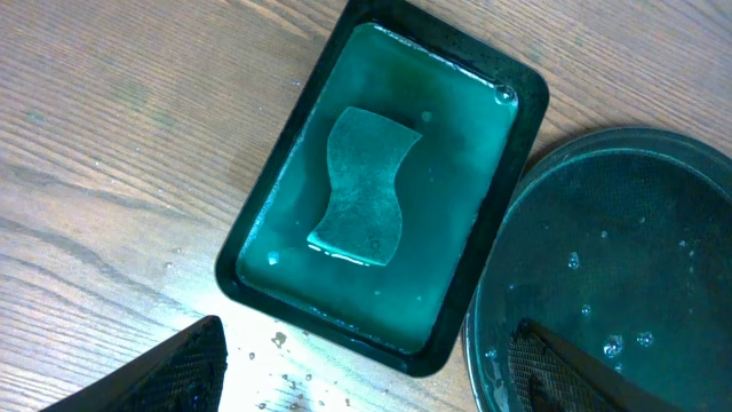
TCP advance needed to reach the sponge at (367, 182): 20.4 centimetres.
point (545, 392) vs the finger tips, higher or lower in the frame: Lower.
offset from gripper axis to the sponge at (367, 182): 0.1 centimetres left; 4.1 centimetres down.
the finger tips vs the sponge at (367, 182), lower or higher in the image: Lower.
